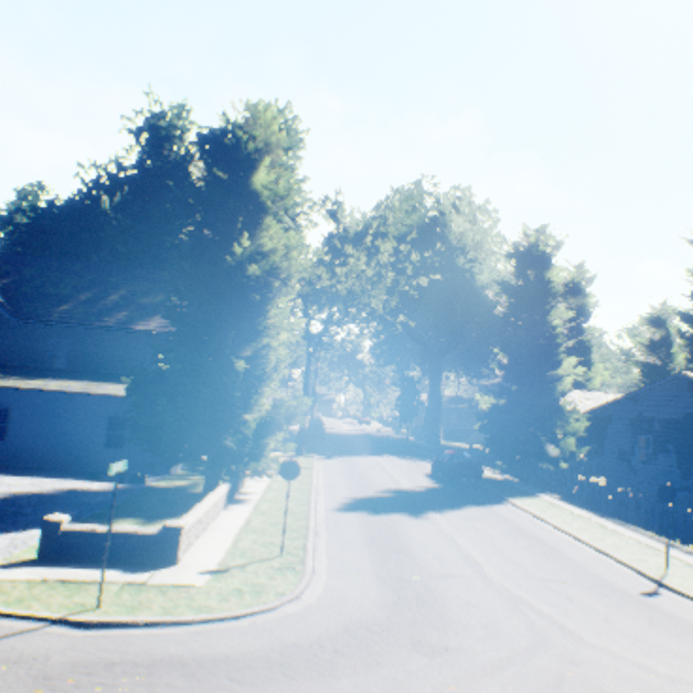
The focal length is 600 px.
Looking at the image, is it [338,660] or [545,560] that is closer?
[338,660]

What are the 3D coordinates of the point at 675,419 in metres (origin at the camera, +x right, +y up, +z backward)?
(16.11, -3.54, -27.93)

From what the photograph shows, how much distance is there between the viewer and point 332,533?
1868cm

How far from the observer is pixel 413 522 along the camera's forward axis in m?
21.1

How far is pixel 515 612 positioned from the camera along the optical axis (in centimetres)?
1211

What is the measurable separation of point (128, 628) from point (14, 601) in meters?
2.27

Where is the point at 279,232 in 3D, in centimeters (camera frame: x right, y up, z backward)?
(-252, 455, -2417)

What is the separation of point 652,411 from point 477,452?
1877 cm

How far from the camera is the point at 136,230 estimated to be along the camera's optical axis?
41791 mm

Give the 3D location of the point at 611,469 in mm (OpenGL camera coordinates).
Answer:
(14351, -6635, -31336)

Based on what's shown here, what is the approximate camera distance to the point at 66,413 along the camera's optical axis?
29.0 m

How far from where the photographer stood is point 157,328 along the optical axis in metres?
34.4

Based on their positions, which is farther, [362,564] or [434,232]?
[434,232]

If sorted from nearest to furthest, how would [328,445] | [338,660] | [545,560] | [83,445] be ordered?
[338,660], [545,560], [83,445], [328,445]

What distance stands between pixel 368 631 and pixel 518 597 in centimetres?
414

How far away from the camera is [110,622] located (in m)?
10.7

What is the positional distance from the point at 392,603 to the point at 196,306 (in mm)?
14729

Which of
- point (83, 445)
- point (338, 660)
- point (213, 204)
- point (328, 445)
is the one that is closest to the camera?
point (338, 660)

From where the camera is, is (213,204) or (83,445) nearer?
(213,204)

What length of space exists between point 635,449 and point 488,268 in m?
38.2

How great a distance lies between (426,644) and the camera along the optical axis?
10306 mm

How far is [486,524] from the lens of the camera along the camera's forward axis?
21.6m

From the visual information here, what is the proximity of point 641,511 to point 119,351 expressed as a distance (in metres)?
27.0
